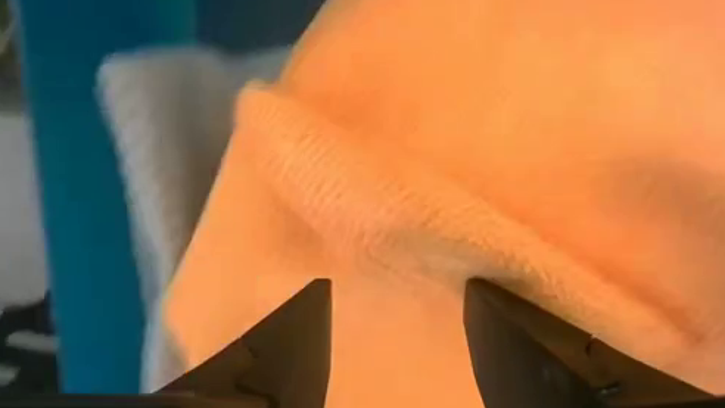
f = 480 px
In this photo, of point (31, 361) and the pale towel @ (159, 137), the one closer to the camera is the pale towel @ (159, 137).
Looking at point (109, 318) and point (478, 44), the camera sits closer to point (478, 44).
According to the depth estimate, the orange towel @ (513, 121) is 10.6 cm from the camera.
